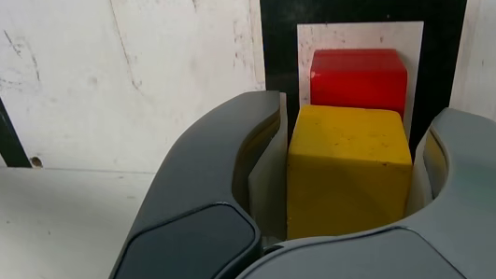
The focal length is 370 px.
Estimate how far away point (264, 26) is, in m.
0.18
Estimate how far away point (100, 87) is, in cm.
21.5
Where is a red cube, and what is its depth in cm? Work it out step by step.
Location: (359, 77)
Endpoints: (310, 70), (408, 85)
Apparent span = √((408 - 310)² + (85 - 70)²) = 99 px
Real span ≈ 4.0 cm
Distance = focal length · real span / apparent span = 370 · 4.0 / 99 = 14.9 cm
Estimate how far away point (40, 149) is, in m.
0.24
